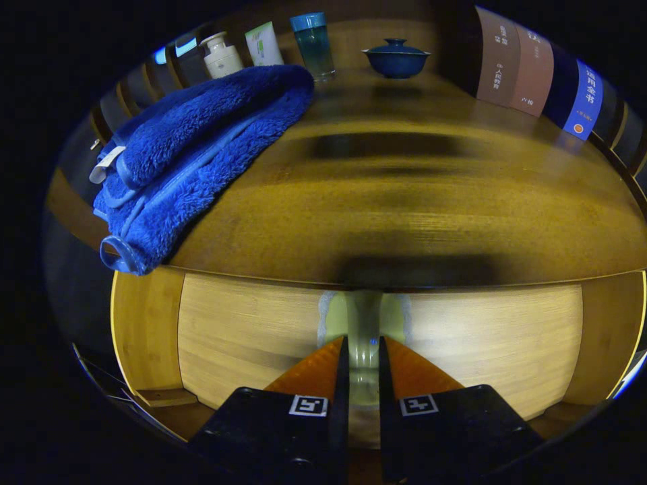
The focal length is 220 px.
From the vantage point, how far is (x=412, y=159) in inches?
3.69

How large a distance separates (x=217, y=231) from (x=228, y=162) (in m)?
0.045

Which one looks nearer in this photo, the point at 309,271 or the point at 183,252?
the point at 309,271

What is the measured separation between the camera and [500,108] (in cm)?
10.9

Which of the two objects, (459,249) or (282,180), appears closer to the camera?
(459,249)

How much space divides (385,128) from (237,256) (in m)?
0.111

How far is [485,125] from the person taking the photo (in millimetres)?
98

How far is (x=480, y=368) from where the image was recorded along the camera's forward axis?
0.118 meters

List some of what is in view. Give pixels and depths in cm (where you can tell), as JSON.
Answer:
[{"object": "drawer handle", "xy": [363, 316]}, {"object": "bench", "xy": [414, 202], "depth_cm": 8.3}]

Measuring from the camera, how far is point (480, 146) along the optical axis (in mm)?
90

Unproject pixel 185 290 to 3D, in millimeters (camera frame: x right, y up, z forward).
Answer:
(-171, -62, 222)

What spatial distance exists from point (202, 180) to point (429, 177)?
11.3 centimetres

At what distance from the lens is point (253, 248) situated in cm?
9.2

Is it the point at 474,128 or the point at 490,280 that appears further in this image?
the point at 474,128

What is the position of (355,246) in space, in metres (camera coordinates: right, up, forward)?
(0.012, -0.002, 0.081)

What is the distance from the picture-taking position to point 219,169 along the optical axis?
0.106 meters

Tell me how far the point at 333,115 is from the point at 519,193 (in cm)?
12.8

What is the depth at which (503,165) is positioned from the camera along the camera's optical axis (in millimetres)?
81
